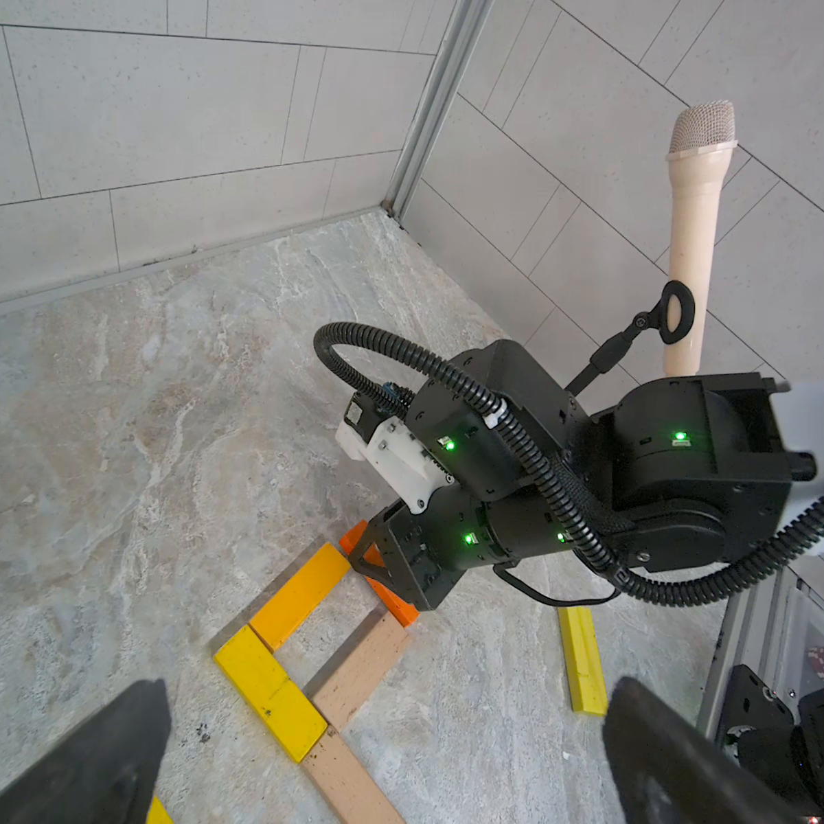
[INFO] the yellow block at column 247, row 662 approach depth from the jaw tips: 16.2 cm
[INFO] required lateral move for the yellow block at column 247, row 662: left
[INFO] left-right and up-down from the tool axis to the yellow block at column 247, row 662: 9.8 cm left, 19.7 cm down
